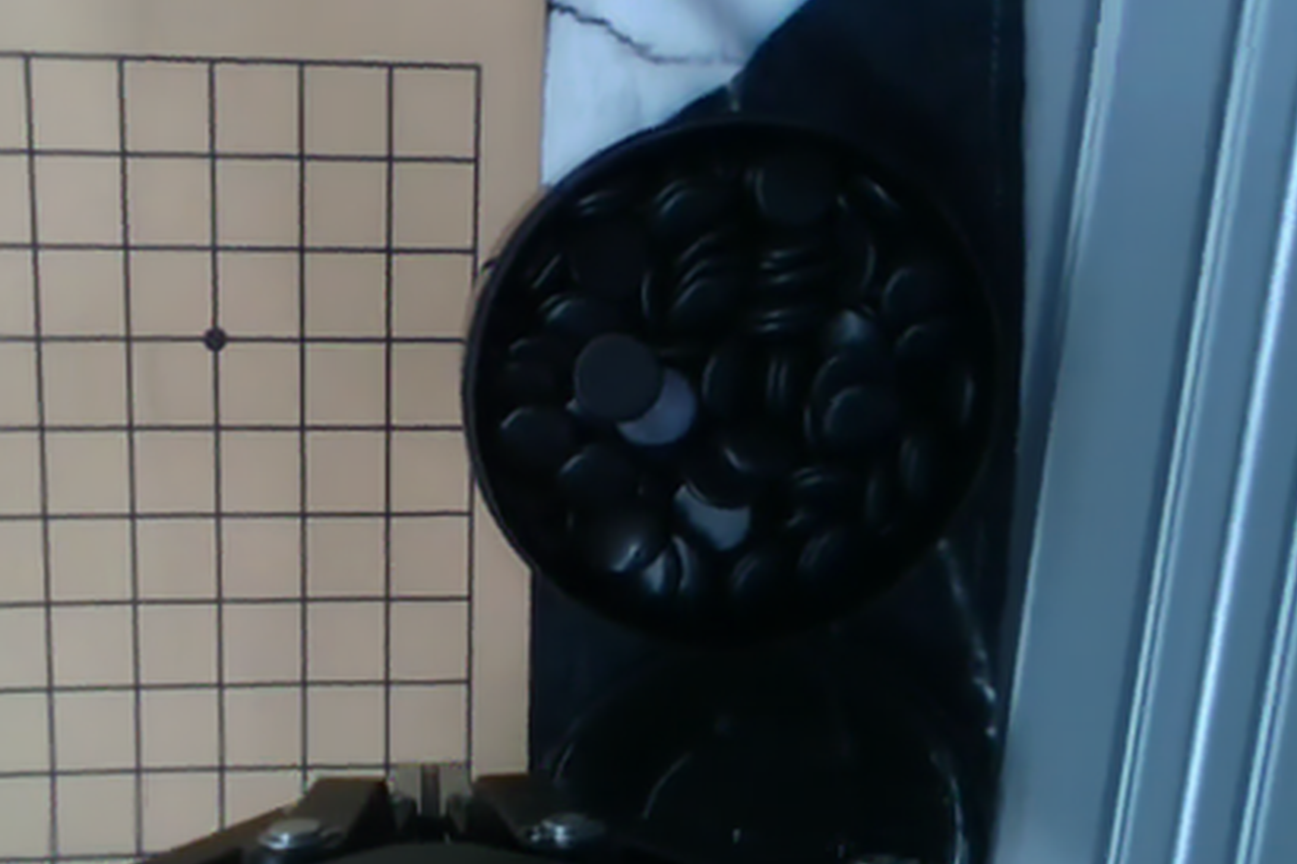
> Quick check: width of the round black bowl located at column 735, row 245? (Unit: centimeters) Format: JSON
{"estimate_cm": 12.9}
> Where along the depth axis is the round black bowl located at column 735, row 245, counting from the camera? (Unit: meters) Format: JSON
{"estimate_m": 0.338}
